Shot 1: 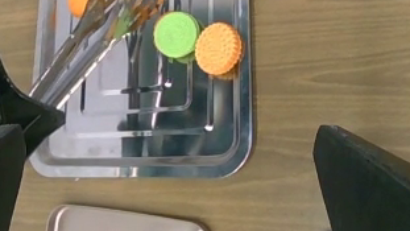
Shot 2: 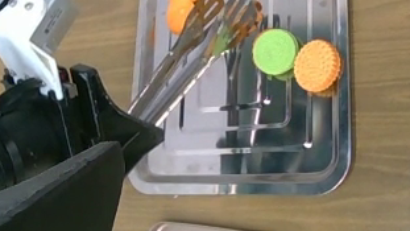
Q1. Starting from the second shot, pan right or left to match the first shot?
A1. right

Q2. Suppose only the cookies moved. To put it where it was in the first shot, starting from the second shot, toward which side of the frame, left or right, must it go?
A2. left

